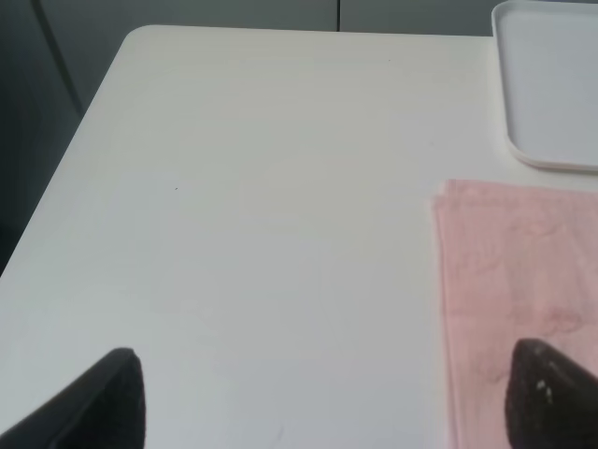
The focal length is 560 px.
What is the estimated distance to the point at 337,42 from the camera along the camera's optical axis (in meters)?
0.58

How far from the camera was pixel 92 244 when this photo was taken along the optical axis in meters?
0.42

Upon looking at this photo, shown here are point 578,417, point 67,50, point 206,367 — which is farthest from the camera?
point 67,50

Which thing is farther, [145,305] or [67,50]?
[67,50]

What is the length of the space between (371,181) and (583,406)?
1.232ft

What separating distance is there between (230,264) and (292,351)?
0.273ft

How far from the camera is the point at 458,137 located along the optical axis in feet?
1.62

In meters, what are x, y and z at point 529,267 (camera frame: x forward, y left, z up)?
(0.407, -0.160, -0.028)

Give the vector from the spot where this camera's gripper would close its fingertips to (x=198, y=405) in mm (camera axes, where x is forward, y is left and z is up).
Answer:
(226, 68, -79)

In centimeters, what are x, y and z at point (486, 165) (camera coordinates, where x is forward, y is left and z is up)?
(47.3, -15.1, 5.2)

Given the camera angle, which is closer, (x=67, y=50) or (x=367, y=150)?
(x=367, y=150)

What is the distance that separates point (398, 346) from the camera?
14.65 inches

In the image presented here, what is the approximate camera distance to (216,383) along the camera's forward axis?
0.36 m

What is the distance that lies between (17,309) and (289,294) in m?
0.19

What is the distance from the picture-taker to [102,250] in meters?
0.42

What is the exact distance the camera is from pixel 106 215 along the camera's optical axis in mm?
442

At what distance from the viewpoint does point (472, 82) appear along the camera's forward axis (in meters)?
0.54

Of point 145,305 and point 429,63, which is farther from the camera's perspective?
point 429,63

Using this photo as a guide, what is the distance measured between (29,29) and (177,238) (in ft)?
1.42

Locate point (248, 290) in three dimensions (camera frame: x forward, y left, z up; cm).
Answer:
(39.9, 4.0, -4.4)

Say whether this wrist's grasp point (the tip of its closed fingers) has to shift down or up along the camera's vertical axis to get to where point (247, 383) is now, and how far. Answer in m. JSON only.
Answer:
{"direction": "down", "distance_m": 0.068}

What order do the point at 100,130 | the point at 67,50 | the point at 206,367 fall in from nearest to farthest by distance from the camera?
the point at 206,367, the point at 100,130, the point at 67,50

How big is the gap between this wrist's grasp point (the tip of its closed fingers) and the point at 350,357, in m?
0.25

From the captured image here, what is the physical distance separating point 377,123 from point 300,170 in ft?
0.29

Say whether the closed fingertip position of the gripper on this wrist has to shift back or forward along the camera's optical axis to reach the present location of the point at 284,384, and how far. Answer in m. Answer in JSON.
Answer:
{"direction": "forward", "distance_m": 0.233}

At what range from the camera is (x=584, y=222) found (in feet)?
1.42

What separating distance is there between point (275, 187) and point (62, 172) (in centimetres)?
17.7
